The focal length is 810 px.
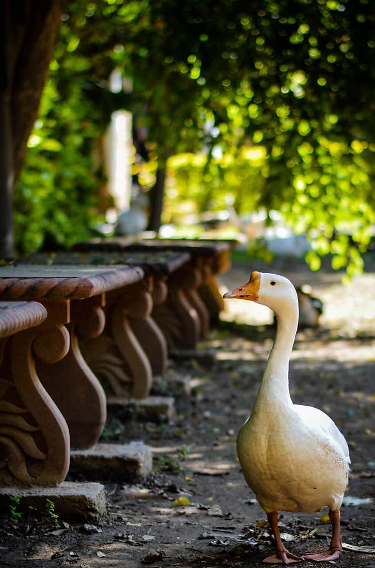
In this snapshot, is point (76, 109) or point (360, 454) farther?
point (76, 109)

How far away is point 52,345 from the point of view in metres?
3.56

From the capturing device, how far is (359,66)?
26.9 ft

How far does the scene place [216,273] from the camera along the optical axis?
9.83m

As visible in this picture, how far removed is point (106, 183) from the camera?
1571cm

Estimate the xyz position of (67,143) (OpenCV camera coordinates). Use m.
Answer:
(-1.78, -2.07, 12.04)

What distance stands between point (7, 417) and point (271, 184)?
5.90 metres

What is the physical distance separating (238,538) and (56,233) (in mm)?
8091

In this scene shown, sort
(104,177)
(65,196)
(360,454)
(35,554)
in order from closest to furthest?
1. (35,554)
2. (360,454)
3. (65,196)
4. (104,177)

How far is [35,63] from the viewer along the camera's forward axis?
6782 mm

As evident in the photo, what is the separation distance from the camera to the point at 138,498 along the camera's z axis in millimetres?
4206

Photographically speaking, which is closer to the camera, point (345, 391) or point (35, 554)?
point (35, 554)

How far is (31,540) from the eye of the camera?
137 inches

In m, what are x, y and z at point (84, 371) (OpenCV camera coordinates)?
(-0.53, 0.45, 4.17)

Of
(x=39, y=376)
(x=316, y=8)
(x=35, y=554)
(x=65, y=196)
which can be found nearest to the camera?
(x=35, y=554)

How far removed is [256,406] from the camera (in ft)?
10.6

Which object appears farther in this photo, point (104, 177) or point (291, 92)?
point (104, 177)

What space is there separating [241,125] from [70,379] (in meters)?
5.93

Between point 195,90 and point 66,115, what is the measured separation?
3.42 metres

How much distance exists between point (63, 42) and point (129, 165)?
48.5 ft

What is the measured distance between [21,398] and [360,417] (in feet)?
11.0

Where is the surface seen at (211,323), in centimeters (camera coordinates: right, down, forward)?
(30, 49, 1016)

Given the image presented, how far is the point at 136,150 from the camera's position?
1965 centimetres
